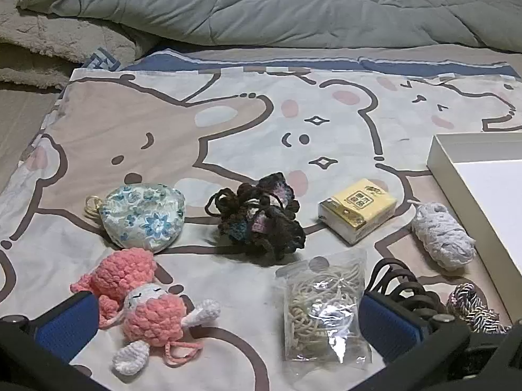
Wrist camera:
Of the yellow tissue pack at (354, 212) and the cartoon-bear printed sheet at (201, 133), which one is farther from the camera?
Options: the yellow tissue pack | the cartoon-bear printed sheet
the cartoon-bear printed sheet
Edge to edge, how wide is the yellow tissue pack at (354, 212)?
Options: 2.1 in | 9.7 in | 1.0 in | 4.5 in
2.1 in
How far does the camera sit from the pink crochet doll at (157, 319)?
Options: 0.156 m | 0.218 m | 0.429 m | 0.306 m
0.306 m
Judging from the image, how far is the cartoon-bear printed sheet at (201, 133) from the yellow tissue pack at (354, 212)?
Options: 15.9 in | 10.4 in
10.4 in
